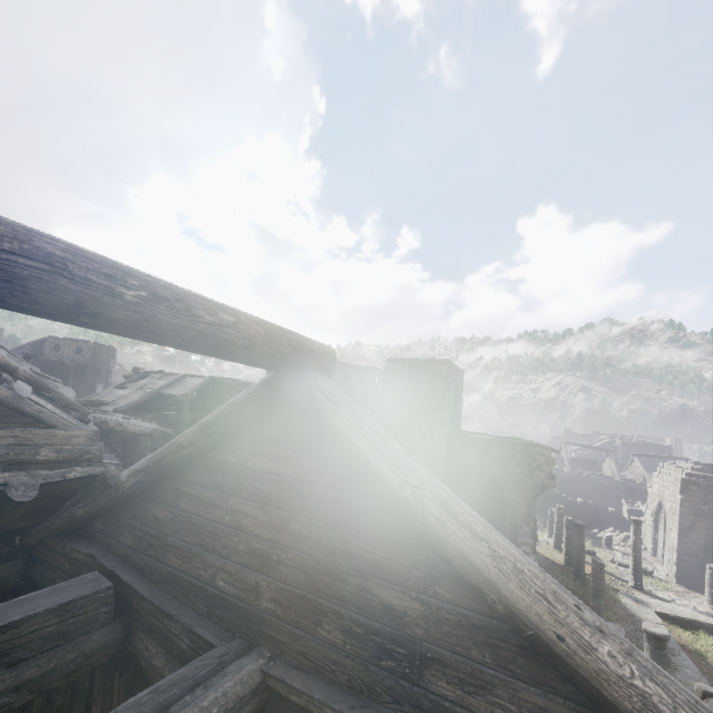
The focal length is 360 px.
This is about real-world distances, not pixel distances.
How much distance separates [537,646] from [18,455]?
11.6 meters

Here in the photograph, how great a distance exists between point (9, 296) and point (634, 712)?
386 centimetres

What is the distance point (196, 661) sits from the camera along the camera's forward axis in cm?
300

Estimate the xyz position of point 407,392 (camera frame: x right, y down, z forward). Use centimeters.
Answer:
(328, 235, 2309)

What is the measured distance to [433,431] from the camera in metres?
22.0

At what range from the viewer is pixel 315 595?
3.05 m

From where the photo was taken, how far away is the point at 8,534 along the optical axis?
16.4 feet

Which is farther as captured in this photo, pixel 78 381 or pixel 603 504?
pixel 78 381

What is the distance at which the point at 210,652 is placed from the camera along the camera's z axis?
3119mm

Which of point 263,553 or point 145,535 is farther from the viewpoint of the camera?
point 145,535

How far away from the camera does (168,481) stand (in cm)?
423

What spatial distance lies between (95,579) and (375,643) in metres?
3.27

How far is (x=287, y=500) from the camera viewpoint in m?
3.38

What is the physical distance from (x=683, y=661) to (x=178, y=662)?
67.8ft

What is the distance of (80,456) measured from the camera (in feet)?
31.6

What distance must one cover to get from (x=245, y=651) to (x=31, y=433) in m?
9.43

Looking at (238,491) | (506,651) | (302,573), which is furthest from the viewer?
(238,491)

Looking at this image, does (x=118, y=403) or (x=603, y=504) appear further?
(x=603, y=504)

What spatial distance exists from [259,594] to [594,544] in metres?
33.6

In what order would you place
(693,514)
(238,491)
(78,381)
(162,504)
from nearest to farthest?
(238,491) < (162,504) < (693,514) < (78,381)

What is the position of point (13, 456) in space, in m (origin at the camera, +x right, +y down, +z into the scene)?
(-8.41, 2.45, 8.75)

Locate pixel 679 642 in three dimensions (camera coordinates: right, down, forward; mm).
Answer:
(14433, 12787, 15953)

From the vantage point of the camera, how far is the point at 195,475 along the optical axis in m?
4.04
